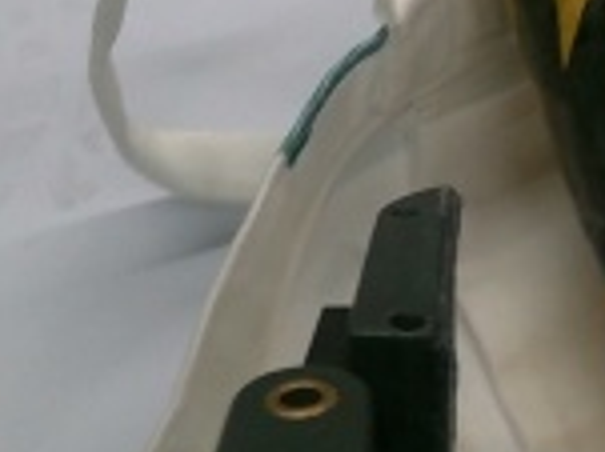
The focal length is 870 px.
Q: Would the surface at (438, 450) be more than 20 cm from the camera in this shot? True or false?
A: False.
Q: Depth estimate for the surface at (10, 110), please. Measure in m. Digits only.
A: 0.292
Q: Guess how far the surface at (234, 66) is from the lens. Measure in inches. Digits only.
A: 11.9
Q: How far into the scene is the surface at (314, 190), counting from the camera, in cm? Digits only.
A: 19.3
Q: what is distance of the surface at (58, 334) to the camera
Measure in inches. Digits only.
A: 9.3
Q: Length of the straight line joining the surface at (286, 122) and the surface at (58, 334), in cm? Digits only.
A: 9.5
